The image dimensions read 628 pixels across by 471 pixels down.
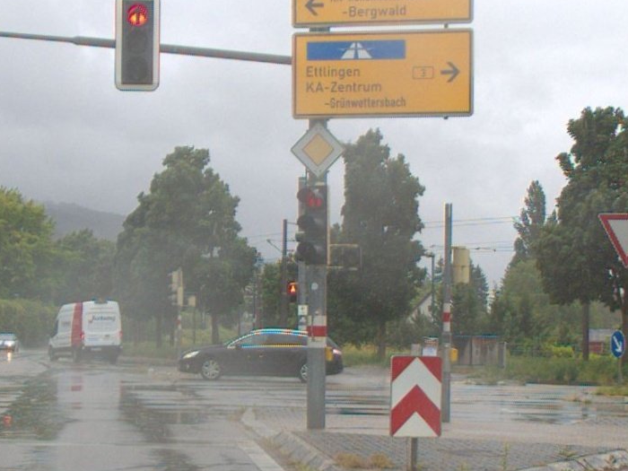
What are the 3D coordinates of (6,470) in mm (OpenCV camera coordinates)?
(-3102, 2260, 14340)

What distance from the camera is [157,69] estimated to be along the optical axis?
21.1 m

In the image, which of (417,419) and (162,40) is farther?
(162,40)

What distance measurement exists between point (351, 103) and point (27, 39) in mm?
4852

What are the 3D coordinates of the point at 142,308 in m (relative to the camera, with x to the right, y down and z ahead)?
(-9.18, 3.68, 76.86)

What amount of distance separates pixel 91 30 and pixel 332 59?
11.6 ft

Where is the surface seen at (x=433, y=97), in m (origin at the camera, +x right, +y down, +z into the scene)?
(1.71, -1.89, 21.39)

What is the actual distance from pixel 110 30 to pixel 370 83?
388 centimetres

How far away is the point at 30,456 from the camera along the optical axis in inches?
635

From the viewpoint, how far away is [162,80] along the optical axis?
2113 cm

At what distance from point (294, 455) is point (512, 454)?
2.44 metres

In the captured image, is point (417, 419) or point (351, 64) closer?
point (417, 419)

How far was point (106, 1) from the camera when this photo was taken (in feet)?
69.2

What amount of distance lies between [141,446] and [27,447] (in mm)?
1407

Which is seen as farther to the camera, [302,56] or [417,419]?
[302,56]

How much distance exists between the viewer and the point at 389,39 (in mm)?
21461

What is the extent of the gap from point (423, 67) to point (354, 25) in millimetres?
1160

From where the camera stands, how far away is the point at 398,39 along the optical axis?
845 inches

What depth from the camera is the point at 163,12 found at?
21.2 metres

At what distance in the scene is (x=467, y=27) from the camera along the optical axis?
2144 cm

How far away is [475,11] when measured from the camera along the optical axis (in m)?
21.5
